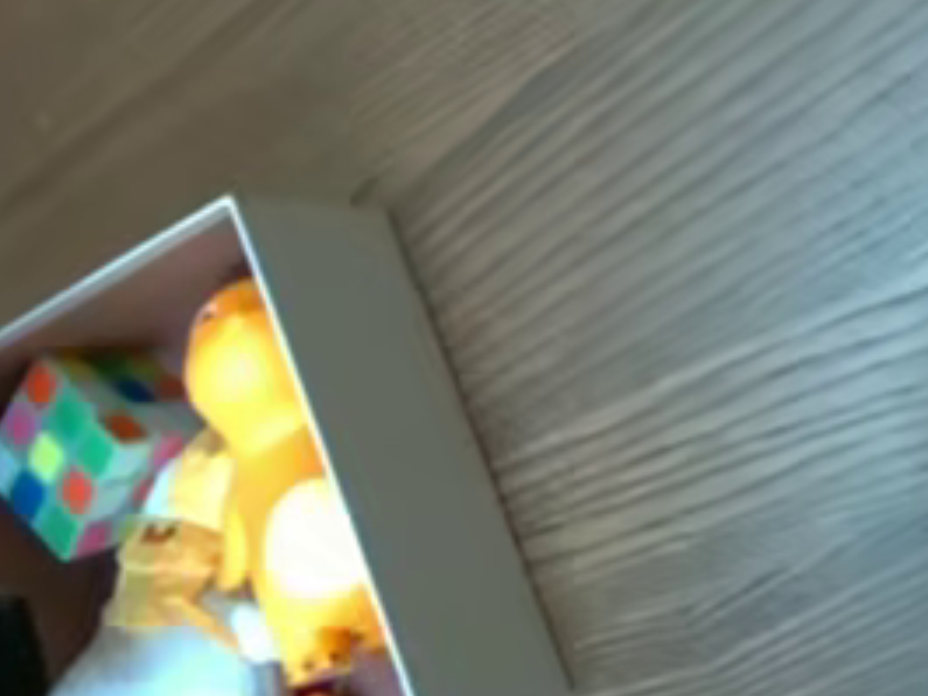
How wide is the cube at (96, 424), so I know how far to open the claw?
That'd be about 63 millimetres.
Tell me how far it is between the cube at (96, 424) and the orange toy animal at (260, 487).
Approximately 81 millimetres.
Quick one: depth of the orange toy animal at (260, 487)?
Looks like 388 millimetres.
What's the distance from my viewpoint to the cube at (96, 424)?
I'd say 424 millimetres.
